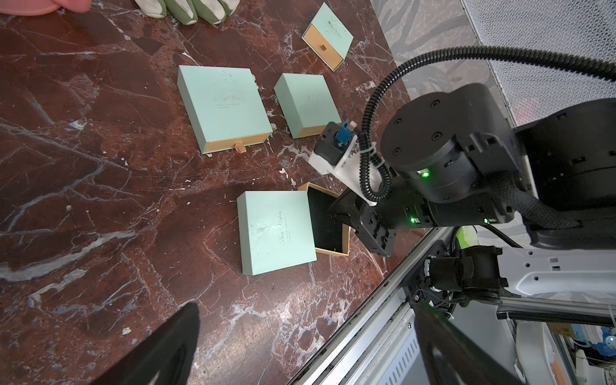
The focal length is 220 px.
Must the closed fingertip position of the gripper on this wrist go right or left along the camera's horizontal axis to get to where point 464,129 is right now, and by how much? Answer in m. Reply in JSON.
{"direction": "right", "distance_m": 0.094}

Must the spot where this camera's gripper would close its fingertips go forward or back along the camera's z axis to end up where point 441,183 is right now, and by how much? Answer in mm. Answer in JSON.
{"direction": "forward", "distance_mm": 58}

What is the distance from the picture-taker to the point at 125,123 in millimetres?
239

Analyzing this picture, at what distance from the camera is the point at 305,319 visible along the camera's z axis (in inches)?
11.88

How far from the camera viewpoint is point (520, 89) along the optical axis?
463 mm

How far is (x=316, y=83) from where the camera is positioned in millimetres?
379

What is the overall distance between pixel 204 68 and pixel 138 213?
0.583 feet

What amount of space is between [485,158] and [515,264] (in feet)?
1.059

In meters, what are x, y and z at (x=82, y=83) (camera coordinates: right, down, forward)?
(-0.236, -0.107, 0.227)

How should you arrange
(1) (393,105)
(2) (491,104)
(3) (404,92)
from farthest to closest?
(3) (404,92), (1) (393,105), (2) (491,104)

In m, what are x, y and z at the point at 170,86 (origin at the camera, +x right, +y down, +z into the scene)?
(-0.174, -0.127, 0.276)

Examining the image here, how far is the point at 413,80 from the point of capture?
691 mm

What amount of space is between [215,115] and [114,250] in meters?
0.168

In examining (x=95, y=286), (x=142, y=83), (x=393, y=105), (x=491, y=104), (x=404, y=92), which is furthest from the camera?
(x=404, y=92)

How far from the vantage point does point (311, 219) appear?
11.97 inches

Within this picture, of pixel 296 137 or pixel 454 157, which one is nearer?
pixel 454 157

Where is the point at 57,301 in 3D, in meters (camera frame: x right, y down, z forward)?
(-0.211, 0.087, 0.182)

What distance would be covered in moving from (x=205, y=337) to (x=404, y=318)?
35.1 centimetres

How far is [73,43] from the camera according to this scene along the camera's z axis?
0.230 metres

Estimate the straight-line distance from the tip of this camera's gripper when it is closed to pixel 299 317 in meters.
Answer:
0.231

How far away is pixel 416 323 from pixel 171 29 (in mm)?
402

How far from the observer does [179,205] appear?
0.250m

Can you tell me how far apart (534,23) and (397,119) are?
611mm

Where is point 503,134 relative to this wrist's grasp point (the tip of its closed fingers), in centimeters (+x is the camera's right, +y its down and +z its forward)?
(11.9, -8.3, 3.6)

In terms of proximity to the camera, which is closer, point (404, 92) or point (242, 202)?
point (242, 202)

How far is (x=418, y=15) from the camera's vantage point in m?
0.640

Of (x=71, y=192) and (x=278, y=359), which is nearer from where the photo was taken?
(x=71, y=192)
